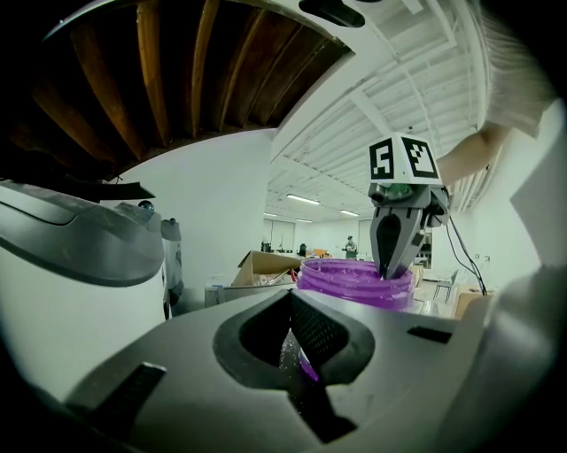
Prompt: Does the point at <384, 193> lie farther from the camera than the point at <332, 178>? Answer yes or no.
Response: no

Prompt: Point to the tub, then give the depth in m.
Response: <354, 281>, 0.11m

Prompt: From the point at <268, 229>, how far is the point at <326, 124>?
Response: 3.85m

